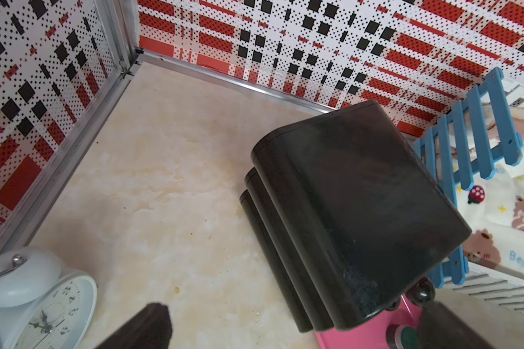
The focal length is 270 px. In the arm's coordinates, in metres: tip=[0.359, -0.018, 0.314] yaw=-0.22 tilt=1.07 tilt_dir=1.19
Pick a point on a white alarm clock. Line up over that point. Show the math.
White alarm clock: at (27, 313)
Where the gripper would land: (226, 345)
Offset right in the picture ≈ -0.171 m
Offset up in the picture ≈ 0.018 m
Picture right, in the arm's axes = (cos(yaw), sin(yaw)) = (cos(-0.22), sin(-0.22)) = (0.976, -0.218)
Picture up, in the arm's axes = (-sin(yaw), cos(yaw)) = (0.218, 0.976)
Move = offset right × picture right + offset up × picture up = -0.171 × (0.976, -0.218) + 0.018 × (0.218, 0.976) = (-0.163, 0.055) m
New position = tip + move = (0.359, -0.018) + (-0.163, 0.055) = (0.196, 0.037) m
Distance to move = √((-0.163)² + 0.055²) = 0.172 m
Lined up before the move (within 0.02 m)? 0.172 ≥ 0.02, so no
